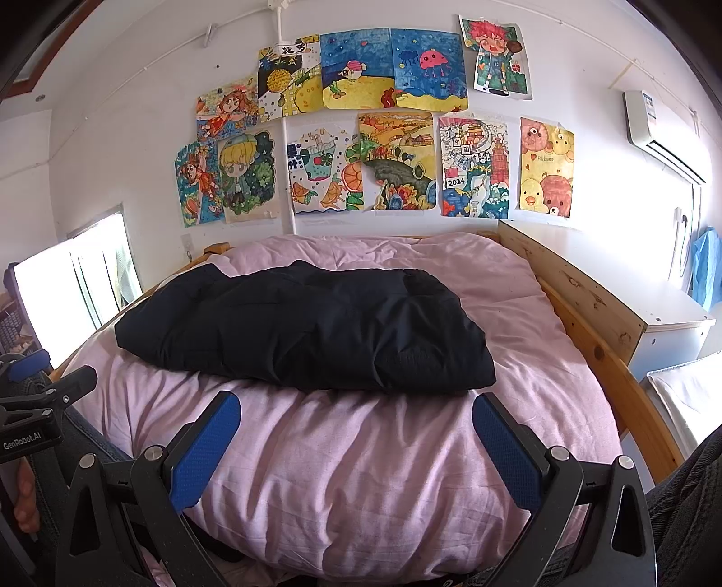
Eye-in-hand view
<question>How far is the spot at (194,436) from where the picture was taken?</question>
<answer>72 millimetres</answer>
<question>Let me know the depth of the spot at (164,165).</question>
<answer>893 millimetres</answer>
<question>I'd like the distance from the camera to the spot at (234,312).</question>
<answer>310 millimetres</answer>
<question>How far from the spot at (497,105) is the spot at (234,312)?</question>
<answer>1037 millimetres</answer>
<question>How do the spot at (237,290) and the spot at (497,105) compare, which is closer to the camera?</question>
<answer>The spot at (237,290)</answer>
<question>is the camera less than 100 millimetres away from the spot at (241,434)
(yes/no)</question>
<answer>No</answer>
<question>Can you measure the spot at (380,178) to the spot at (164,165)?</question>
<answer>969 millimetres</answer>
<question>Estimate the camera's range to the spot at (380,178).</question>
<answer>872 millimetres</answer>
